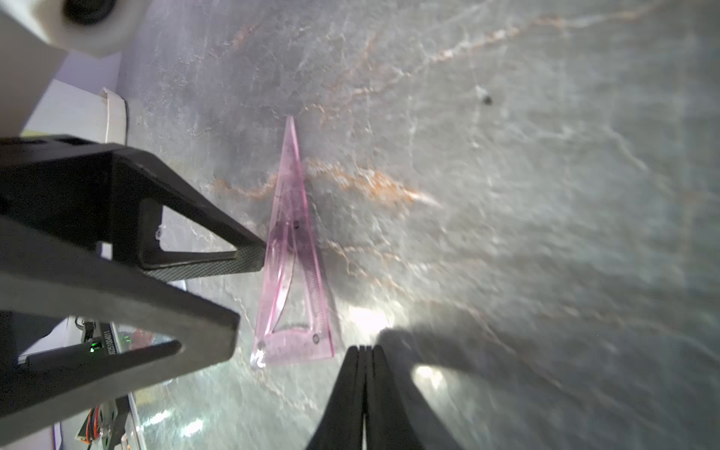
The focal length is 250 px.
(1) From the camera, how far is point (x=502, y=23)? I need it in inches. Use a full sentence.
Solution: In camera coordinates, point (x=502, y=23) has a depth of 3 inches.
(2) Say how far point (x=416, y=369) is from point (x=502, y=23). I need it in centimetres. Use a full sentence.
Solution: From point (x=416, y=369) to point (x=502, y=23) it is 11 centimetres.
